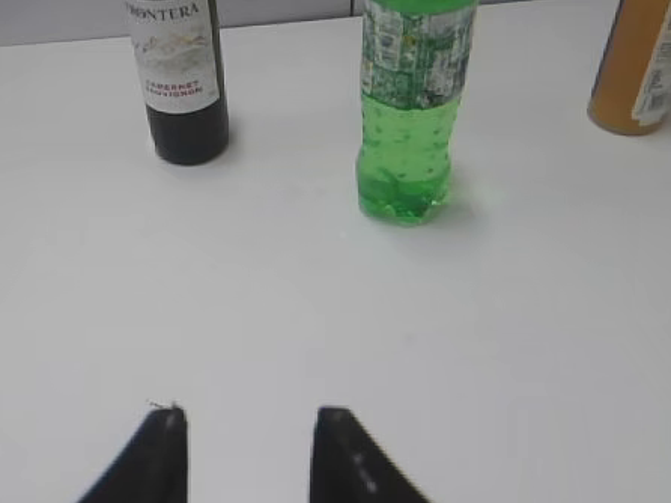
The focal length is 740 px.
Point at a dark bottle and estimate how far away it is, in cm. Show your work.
Location: (176, 50)
Endpoints: (134, 49), (218, 41)
Apparent size = √((218 - 134)² + (49 - 41)²) = 84 px
Actual size ≈ 5.6 cm
Depth = focal length · actual size / apparent size = 740 · 5.6 / 84 = 49.3 cm
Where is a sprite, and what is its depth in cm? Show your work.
Location: (412, 79)
Endpoints: (359, 71), (464, 77)
Apparent size = √((464 - 359)² + (77 - 71)²) = 105 px
Actual size ≈ 5.8 cm
Depth = focal length · actual size / apparent size = 740 · 5.8 / 105 = 40.9 cm
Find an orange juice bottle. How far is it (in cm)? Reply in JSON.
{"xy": [653, 33], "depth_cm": 48.3}
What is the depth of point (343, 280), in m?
0.467
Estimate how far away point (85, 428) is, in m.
0.404
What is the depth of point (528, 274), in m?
0.462
